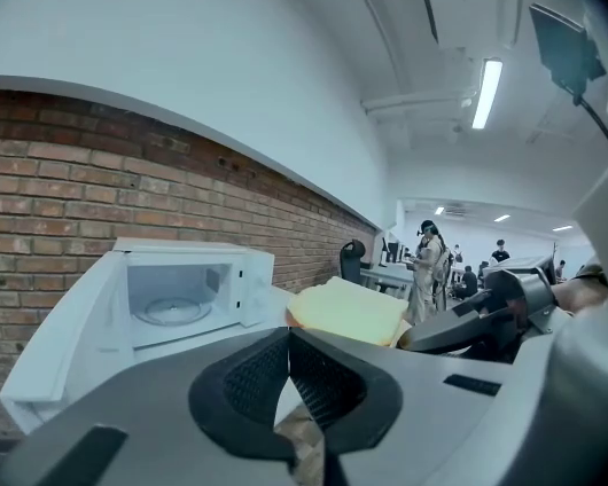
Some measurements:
Question: please estimate depth for the microwave at x=178, y=290
Answer in feet. Round it. Just the number.
Answer: 2

Question: Which is at less depth: pixel x=322, y=367 or pixel x=414, y=211?
Answer: pixel x=322, y=367

Question: The microwave at x=178, y=290 and pixel x=355, y=161: distance (feet)? Round it. Just the number.
Answer: 6

Question: Pixel x=431, y=136 and pixel x=322, y=367: distance (feet)? Round it. Just the number.
Answer: 13

Question: How far away from the viewer does pixel x=386, y=95 sit (feet)? Round it. Just the number.
Answer: 5

